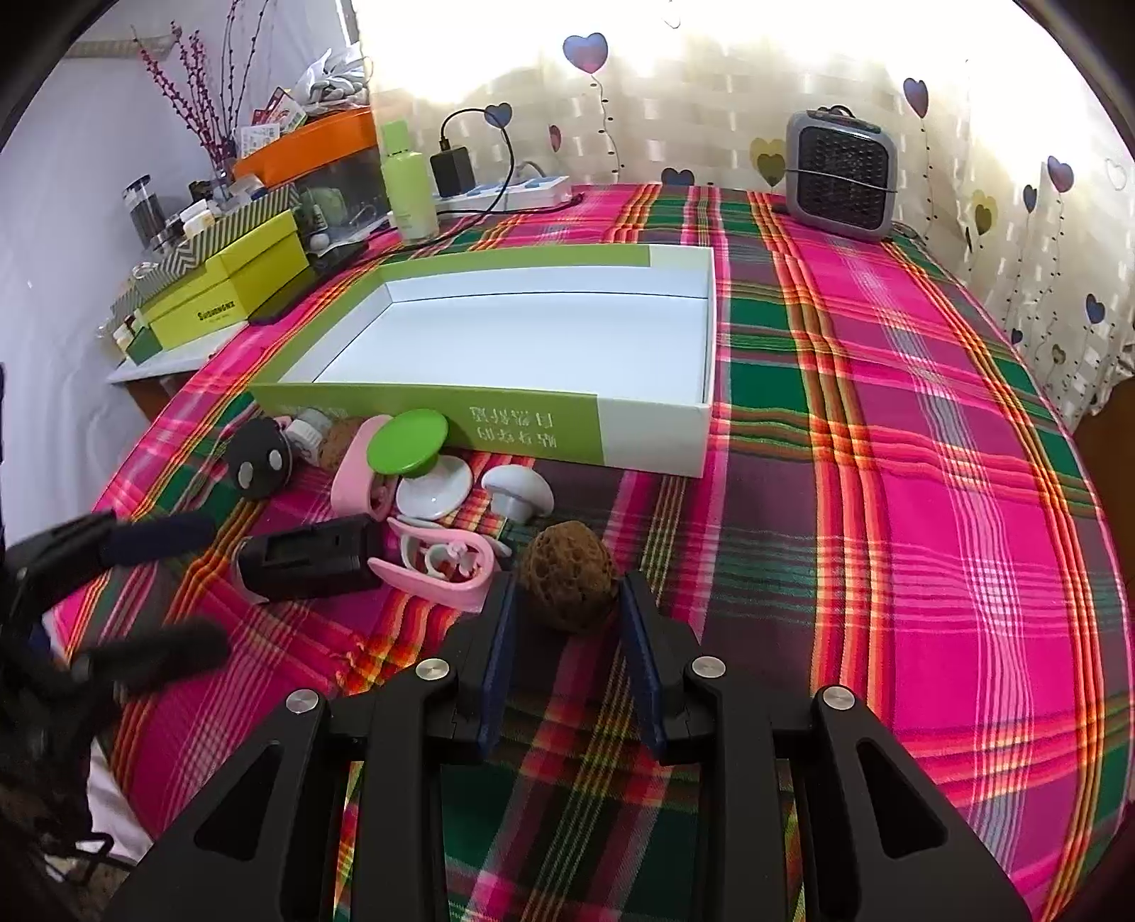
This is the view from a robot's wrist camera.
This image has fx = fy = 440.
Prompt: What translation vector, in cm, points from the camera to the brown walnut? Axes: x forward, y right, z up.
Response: [11.6, 0.1, -2.5]

